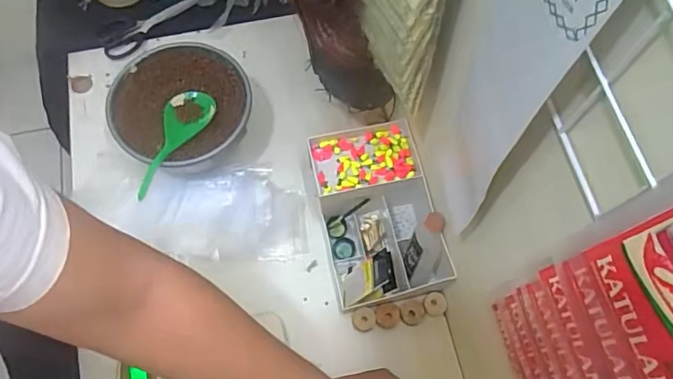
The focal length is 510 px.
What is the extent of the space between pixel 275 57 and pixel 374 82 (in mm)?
183

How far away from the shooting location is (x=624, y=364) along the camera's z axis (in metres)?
0.26

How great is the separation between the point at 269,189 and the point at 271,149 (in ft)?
0.61

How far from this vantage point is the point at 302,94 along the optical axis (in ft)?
2.85

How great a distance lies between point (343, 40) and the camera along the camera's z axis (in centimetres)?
59.3

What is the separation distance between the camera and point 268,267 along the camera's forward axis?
72.1 cm

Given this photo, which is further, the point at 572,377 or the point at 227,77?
the point at 227,77

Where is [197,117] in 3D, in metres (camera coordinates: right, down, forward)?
(-0.201, -0.104, 0.734)

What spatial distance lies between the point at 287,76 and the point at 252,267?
33.2cm

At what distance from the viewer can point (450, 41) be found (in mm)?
509

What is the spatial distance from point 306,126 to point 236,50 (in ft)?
0.57

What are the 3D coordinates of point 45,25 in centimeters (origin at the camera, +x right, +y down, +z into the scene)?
(-49.2, -27.8, 85.7)

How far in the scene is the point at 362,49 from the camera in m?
0.60

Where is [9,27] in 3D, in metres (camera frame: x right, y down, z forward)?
(-0.899, -0.446, 1.394)

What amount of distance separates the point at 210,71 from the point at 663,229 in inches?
25.95

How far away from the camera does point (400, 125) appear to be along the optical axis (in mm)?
714

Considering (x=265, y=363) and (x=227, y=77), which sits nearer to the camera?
(x=265, y=363)

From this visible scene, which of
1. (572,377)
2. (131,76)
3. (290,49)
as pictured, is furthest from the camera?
(290,49)

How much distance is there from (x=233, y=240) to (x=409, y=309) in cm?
26.5

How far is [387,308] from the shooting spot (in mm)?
687

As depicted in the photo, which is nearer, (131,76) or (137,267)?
(137,267)

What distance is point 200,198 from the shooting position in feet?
2.42

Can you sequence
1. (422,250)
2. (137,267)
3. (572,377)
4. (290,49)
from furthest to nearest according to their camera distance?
1. (290,49)
2. (422,250)
3. (137,267)
4. (572,377)
